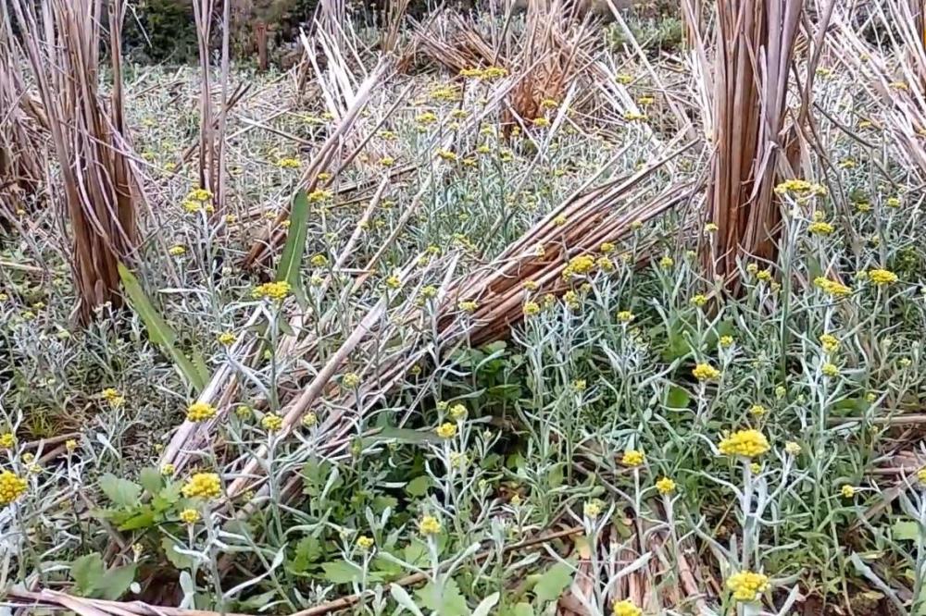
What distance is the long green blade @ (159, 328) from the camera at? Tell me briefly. Depth: 5.1 feet.
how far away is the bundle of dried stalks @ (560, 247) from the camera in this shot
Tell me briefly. About 5.6 feet.
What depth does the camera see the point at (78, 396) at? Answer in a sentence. I'd say 5.4 feet.
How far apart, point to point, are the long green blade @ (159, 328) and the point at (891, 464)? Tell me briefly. approx 2.9 feet
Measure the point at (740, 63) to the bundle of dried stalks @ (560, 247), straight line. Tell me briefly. Somewhere around 1.1 feet.
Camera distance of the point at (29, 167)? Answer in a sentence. Its depth is about 7.1 feet.
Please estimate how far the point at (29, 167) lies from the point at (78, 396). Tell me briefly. Best guess: 2.2 feet.
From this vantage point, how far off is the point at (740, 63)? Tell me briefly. 5.2 feet.
